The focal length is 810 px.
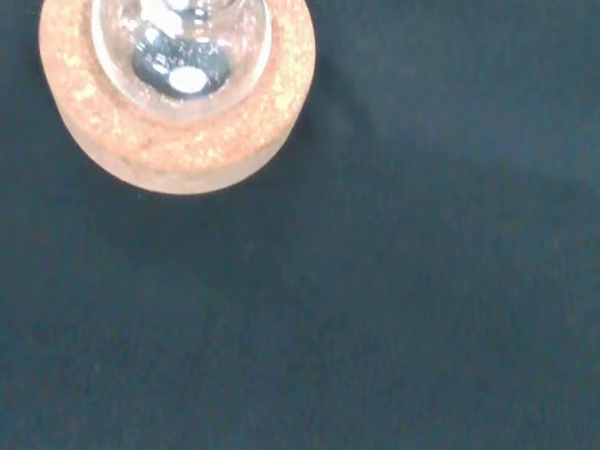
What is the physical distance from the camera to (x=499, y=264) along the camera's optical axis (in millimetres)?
269

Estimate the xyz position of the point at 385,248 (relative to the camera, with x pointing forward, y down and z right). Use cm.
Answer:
(26.3, 0.8, 2.8)

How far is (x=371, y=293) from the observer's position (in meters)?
0.260

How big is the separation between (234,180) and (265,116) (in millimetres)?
28

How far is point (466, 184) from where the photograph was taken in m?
0.273

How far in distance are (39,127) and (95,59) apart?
0.121 ft

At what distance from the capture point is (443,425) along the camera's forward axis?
0.838 feet

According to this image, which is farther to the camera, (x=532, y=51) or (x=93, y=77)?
(x=532, y=51)

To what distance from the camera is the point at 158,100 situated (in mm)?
229

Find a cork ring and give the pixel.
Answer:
(174, 65)

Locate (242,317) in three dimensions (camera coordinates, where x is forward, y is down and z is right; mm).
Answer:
(251, 29, -18)

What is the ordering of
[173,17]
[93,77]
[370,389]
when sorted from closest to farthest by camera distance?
[173,17], [93,77], [370,389]

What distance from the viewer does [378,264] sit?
0.262 metres

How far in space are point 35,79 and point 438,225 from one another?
0.136m

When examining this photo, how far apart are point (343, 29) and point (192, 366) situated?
0.402 ft

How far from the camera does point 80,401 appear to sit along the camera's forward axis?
239 mm

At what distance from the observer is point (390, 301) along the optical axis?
260 millimetres
